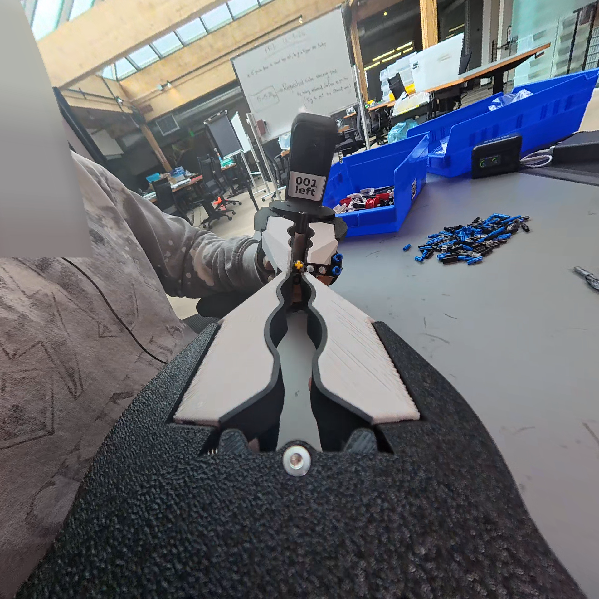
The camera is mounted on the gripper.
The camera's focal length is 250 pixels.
Checking: how far is the beam at (319, 269) from my camera right now? Report lengths in cm. Roughly is fine. 17 centimeters or so.
Tell me the distance between the camera and the surface at (40, 392). Report lengths in cm. Roughly is fine. Its depth is about 17 centimeters.
Check whether the surface at (29, 360) lies at a greater depth than the surface at (481, 56). Write 1 for yes and 0 for no. 0
